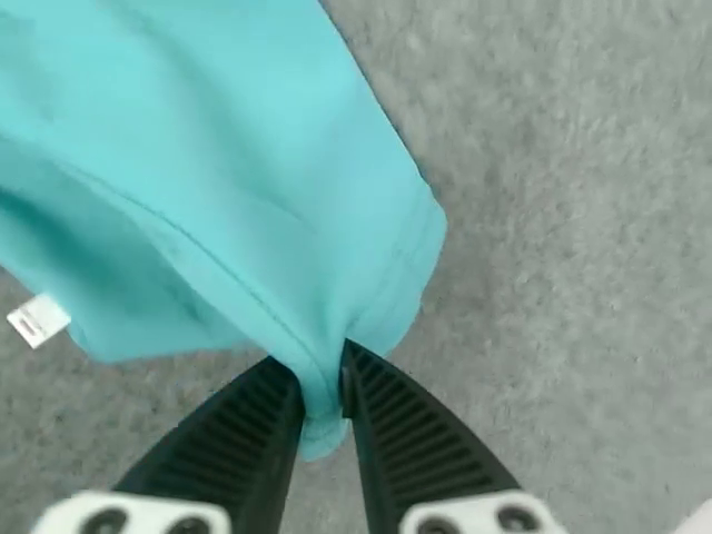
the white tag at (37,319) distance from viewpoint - 19.2 cm.
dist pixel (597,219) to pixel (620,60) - 8.5 cm.
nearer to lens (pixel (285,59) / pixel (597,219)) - Pixel (285,59).
